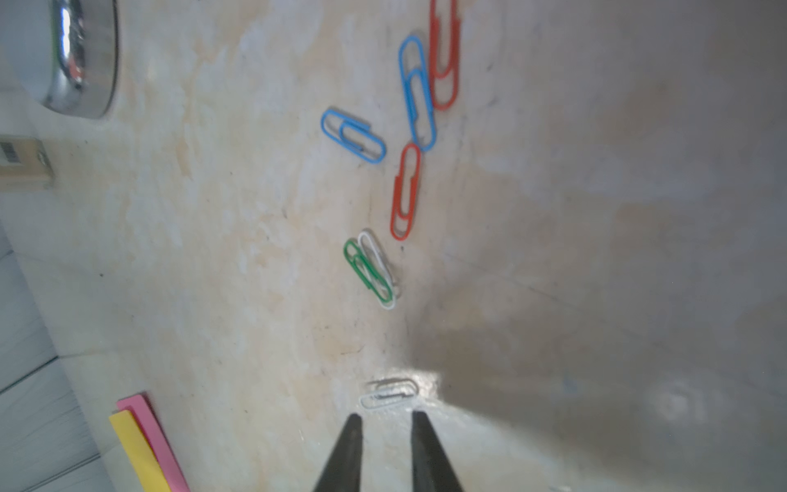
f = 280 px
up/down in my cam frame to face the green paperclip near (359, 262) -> up
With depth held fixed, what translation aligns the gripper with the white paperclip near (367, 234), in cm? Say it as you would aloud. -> left one centimetre and up five centimetres
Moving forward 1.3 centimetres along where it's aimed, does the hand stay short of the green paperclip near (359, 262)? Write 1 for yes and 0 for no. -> 1
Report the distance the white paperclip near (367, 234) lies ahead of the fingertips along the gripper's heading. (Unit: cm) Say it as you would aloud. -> three centimetres
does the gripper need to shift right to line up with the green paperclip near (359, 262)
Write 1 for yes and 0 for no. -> 0
